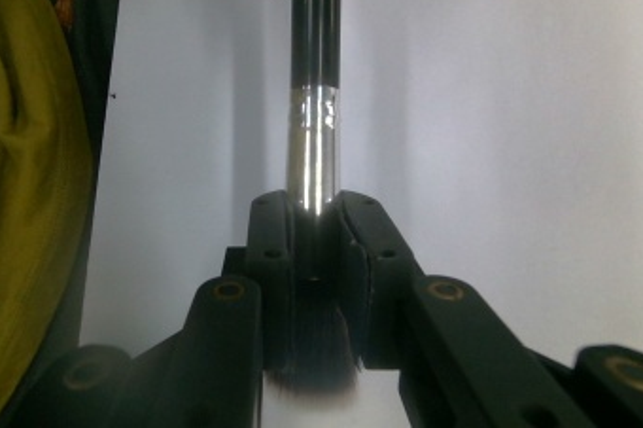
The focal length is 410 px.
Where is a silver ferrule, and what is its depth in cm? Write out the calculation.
Position in the image: (312, 177)
Edges: (311, 212), (315, 86)
Span in pixels = sqrt((315 - 311)**2 + (212 - 86)**2) = 126 px
Actual span ~ 2.6 cm
Depth = focal length * actual span / span in pixels = 410 * 2.6 / 126 = 8.5 cm
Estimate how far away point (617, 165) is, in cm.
16.5
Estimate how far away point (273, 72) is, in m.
0.165
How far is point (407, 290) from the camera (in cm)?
7.0
